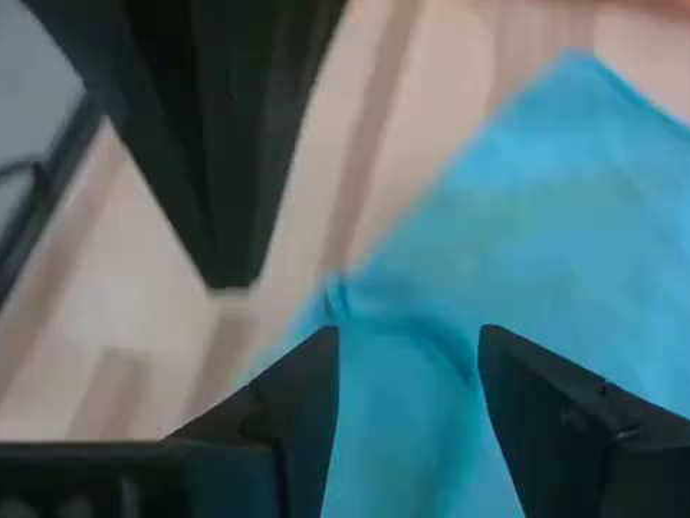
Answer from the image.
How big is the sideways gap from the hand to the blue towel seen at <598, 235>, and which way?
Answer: right: 0.085 metres
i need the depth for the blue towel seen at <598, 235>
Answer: 0.190 metres
